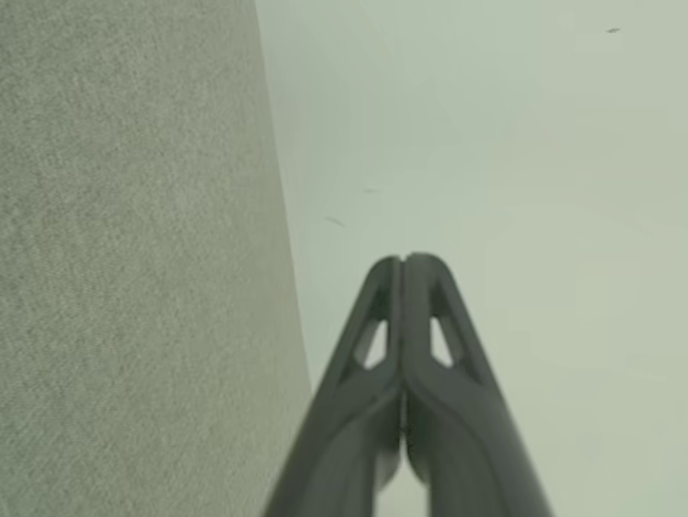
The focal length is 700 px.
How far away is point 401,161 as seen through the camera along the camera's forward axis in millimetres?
549

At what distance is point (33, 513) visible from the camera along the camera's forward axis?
224 mm

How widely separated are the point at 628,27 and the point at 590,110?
63 millimetres

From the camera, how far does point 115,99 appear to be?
27.3 centimetres

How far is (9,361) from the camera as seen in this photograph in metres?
0.211

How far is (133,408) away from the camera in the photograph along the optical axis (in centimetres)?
28.1

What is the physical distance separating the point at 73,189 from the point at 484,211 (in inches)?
14.61

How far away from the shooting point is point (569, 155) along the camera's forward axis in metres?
0.522

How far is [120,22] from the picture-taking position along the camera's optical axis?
0.280 metres

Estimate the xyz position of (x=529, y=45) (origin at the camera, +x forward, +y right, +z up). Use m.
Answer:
(0.496, 0.136, 0.155)

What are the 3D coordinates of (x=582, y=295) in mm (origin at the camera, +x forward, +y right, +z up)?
(569, 201, -31)

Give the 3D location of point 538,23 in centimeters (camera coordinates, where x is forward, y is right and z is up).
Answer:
(48.9, 14.0, 16.9)

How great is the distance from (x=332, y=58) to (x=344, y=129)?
0.180 feet

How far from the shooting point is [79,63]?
0.251 meters

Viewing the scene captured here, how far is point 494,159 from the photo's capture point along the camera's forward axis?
53.4cm
